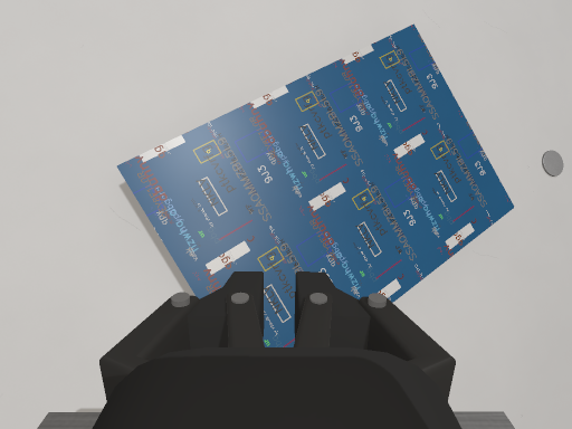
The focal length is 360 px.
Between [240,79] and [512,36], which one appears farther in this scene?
[512,36]

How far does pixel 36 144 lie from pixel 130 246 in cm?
7.6

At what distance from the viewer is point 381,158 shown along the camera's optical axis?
243 millimetres

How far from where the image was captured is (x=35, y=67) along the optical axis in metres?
0.208

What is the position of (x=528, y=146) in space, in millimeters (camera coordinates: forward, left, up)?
(310, -207, 58)

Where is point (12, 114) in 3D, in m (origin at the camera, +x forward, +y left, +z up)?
(0.203, 0.152, 0.056)

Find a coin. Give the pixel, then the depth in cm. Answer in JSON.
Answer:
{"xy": [552, 163], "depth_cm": 31.3}

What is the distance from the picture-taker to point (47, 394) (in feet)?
0.633

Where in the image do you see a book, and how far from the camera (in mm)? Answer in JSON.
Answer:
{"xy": [325, 183], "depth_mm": 230}

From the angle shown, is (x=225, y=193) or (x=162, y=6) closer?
(x=225, y=193)

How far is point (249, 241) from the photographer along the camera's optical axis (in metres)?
0.212

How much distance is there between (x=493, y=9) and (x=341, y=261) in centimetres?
26.9

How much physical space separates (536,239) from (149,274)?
0.301m

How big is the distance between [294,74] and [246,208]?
0.107m

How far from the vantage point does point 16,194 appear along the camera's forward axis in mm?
199

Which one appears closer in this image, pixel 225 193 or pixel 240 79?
pixel 225 193

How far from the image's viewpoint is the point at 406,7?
0.949 ft

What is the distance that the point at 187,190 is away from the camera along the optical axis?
205 mm

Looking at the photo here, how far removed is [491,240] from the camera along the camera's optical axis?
0.944 feet
